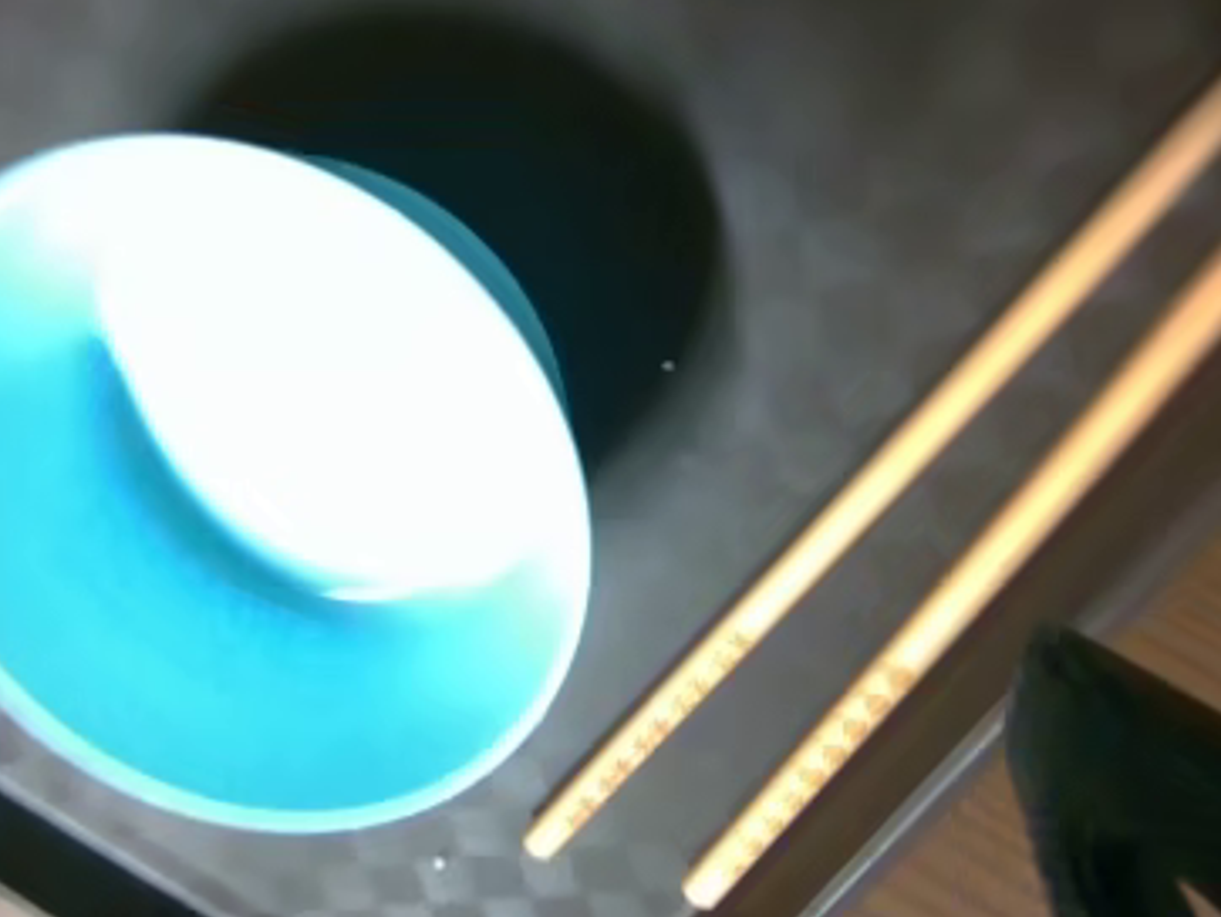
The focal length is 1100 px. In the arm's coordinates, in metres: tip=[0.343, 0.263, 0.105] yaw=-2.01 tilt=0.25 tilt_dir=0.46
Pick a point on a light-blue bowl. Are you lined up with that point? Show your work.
Light-blue bowl: at (274, 706)
Going straight down, the gripper lands at: (629, 363)
Error right in the picture ≈ -0.061 m
Error up in the picture ≈ -0.063 m
Picture right, in the arm's axes = (cos(yaw), sin(yaw)) = (cos(-2.01), sin(-2.01)) = (-0.425, -0.905)
Picture up, in the arm's axes = (-sin(yaw), cos(yaw)) = (0.905, -0.425)
Move = error right × picture right + error up × picture up = -0.061 × (-0.425, -0.905) + (-0.063) × (0.905, -0.425) = (-0.031, 0.082) m
Target = tip + move = (0.343, 0.263) + (-0.031, 0.082) = (0.312, 0.345) m
Distance to move = √((-0.031)² + 0.082²) = 0.088 m
Lined up (within 0.02 m)? 0.088 ≥ 0.02, so no
